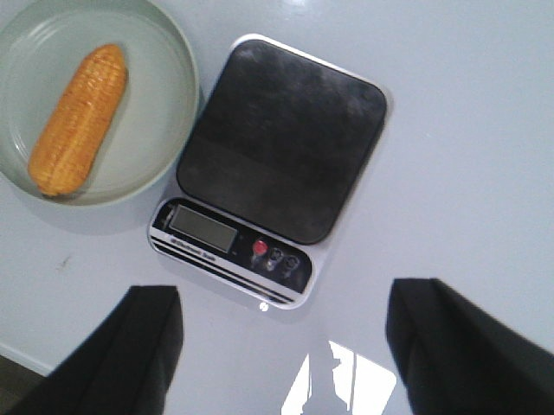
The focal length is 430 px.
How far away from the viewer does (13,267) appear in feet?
1.280

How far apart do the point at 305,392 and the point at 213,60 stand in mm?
303

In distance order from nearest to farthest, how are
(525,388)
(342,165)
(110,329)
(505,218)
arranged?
(525,388) < (110,329) < (342,165) < (505,218)

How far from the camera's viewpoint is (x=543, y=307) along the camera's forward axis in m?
0.360

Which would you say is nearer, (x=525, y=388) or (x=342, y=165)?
(x=525, y=388)

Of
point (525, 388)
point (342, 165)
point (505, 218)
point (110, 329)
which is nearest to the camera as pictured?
point (525, 388)

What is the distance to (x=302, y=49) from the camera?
379mm

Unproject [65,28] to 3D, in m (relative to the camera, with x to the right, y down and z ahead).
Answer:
(-0.188, -0.151, 0.386)

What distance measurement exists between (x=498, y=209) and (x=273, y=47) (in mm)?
233

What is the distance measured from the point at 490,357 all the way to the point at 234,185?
0.903 ft

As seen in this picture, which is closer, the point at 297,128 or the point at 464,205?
the point at 297,128

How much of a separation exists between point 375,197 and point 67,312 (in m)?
0.292

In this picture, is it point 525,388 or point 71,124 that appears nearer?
point 525,388

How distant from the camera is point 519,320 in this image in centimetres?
36.0

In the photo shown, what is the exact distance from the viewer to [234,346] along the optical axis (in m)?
0.374

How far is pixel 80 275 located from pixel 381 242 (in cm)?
26.9

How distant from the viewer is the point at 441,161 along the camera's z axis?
37.1 centimetres

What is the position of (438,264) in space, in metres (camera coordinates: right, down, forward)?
(0.140, 0.058, 0.366)

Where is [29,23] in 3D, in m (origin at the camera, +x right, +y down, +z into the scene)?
(-0.217, -0.154, 0.380)

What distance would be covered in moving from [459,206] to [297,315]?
16.8cm

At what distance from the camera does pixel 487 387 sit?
76 millimetres

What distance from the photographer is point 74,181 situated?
1.178 feet

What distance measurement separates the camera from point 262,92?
0.343 metres
